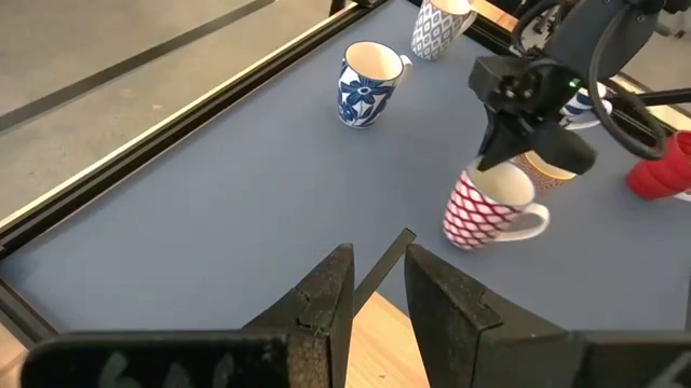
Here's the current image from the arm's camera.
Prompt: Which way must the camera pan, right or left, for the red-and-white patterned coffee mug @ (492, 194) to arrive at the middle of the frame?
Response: right

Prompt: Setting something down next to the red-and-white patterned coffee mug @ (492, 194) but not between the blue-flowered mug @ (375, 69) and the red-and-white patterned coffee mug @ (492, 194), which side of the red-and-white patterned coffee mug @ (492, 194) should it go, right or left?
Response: right

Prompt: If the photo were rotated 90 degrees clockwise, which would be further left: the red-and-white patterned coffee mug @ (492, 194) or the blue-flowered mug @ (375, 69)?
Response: the red-and-white patterned coffee mug

